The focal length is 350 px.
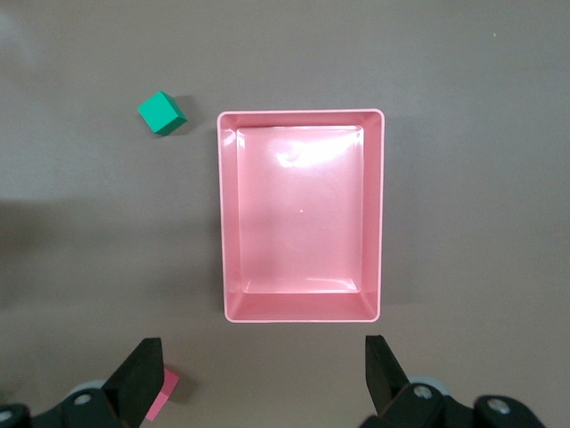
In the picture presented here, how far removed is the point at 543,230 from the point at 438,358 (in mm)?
296

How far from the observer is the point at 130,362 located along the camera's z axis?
0.126m

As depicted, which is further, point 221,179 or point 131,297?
point 131,297

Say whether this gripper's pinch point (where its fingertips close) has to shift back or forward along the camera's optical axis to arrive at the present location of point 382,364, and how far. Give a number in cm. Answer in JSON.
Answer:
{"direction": "back", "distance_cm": 4.1}

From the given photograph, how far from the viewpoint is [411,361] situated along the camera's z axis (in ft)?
2.102

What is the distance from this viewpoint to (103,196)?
623 millimetres

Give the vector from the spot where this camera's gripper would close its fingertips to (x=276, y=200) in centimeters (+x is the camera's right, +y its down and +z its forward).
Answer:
(-0.8, -8.7, 44.5)

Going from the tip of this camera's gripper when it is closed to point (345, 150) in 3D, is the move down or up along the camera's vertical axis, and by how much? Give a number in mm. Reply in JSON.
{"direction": "up", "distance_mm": 172}

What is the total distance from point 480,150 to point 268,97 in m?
0.372

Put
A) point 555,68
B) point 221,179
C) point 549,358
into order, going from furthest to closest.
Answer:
1. point 549,358
2. point 555,68
3. point 221,179

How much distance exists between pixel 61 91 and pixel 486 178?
0.755m

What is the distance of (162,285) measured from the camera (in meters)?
0.641

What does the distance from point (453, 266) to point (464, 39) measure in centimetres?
38.2

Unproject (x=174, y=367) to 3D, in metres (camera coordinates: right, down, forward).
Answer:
(-0.219, 0.295, 0.663)

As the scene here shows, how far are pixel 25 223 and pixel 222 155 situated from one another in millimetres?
421

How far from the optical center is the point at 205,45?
57.9cm

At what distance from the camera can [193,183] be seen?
61.2 cm

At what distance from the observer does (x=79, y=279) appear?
0.647 meters

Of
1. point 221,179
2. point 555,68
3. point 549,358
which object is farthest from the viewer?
point 549,358

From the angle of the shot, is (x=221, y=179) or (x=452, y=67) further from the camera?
(x=452, y=67)

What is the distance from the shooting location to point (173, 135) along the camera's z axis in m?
0.602

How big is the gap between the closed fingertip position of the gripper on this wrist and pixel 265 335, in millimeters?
511

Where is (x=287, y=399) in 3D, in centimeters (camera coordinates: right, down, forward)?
(0.0, 35.4, 66.2)

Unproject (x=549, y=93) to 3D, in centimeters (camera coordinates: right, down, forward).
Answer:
(43.4, -20.3, 56.6)

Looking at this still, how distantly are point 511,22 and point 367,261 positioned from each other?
17.83 inches

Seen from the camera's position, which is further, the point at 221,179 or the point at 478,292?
the point at 478,292

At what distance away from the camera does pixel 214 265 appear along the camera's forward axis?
632 millimetres
